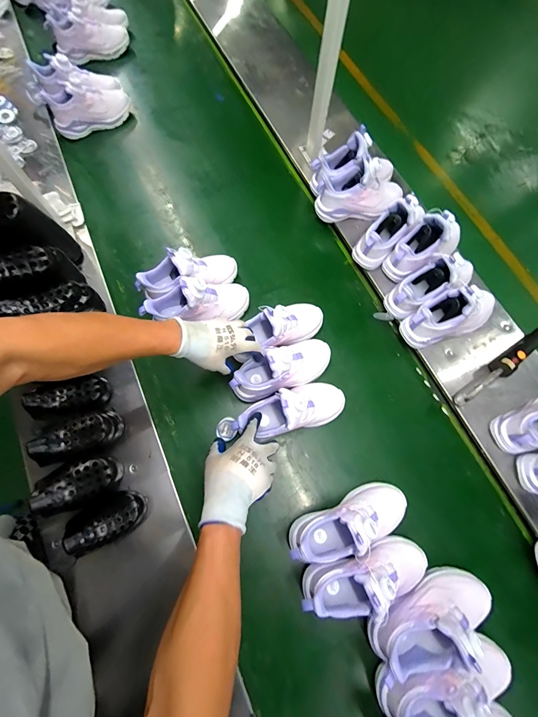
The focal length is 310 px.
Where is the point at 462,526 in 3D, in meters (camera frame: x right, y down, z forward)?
(0.376, 0.326, 0.593)

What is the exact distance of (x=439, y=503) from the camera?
24.28 inches

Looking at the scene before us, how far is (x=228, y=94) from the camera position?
932mm

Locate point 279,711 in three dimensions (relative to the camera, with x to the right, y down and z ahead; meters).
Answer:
(0.016, 0.546, 0.473)

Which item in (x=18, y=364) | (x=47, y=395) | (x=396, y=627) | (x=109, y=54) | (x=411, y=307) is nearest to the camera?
(x=18, y=364)

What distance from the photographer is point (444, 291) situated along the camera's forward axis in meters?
0.617

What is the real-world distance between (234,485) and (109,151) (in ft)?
3.325

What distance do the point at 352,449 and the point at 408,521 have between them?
16.9 centimetres

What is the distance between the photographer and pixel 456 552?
578mm

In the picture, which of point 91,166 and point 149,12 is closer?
point 91,166

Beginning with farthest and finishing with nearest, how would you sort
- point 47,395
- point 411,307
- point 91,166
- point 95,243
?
1. point 91,166
2. point 95,243
3. point 411,307
4. point 47,395

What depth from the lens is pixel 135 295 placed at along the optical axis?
74.6cm

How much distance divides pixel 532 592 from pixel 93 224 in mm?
1253

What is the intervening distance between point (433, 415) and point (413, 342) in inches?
6.49

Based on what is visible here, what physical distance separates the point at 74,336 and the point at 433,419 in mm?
681

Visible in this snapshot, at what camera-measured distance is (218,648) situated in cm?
30.7

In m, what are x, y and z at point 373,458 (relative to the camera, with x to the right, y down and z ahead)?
(0.220, 0.211, 0.645)

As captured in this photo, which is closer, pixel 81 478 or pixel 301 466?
pixel 81 478

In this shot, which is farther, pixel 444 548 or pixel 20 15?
pixel 20 15

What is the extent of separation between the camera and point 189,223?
32.31 inches

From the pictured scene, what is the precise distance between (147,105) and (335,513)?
4.008 feet

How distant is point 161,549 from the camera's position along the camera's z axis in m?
0.646

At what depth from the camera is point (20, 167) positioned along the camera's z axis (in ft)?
2.720
